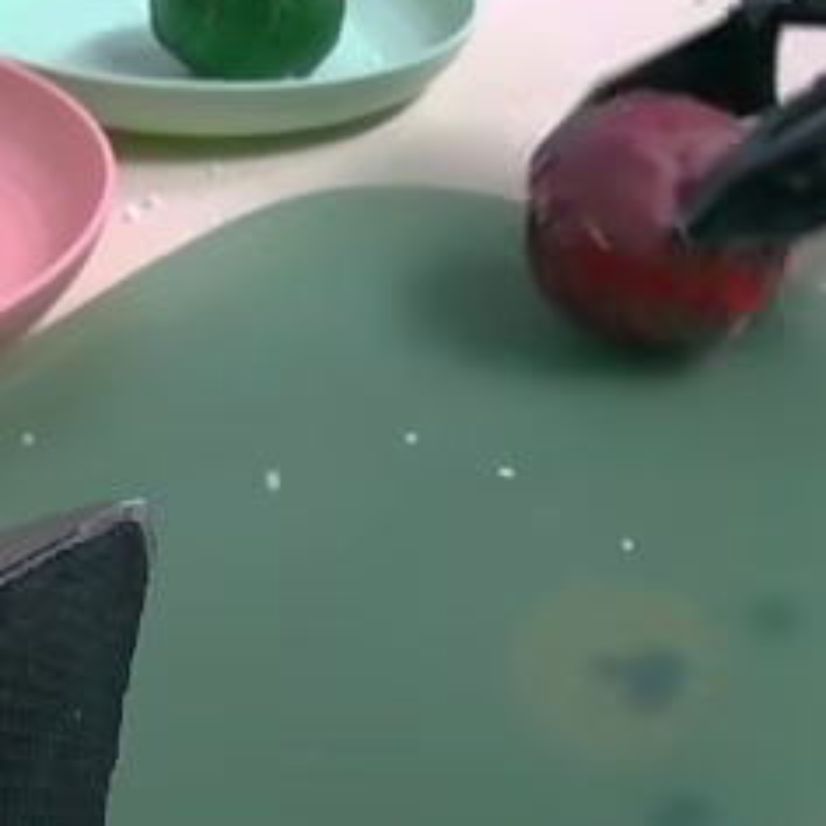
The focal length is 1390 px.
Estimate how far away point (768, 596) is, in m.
0.263
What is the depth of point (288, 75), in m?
0.431
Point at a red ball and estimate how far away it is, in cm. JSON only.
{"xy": [617, 176], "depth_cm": 29.5}
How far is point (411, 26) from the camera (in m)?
0.484
